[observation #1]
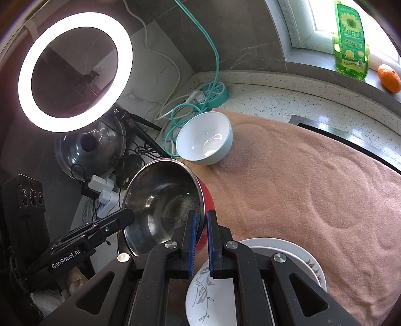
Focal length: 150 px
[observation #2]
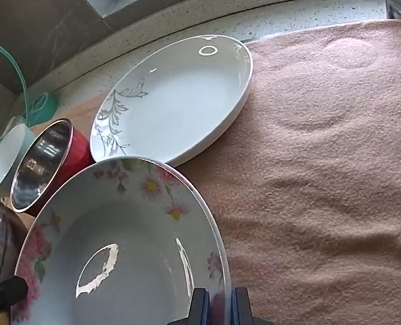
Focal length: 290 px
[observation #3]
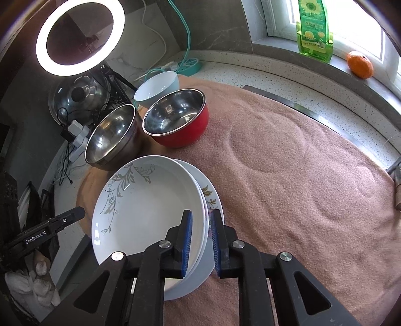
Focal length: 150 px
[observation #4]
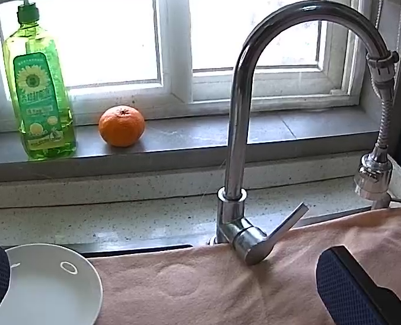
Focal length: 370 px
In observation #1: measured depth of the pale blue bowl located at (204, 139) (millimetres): 302
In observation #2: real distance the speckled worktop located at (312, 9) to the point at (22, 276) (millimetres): 456
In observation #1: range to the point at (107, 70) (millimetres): 253
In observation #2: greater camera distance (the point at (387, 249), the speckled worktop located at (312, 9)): speckled worktop located at (312, 9)
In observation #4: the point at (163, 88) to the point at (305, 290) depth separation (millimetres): 250
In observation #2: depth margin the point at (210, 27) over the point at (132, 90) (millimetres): 101
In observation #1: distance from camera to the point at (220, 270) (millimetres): 66
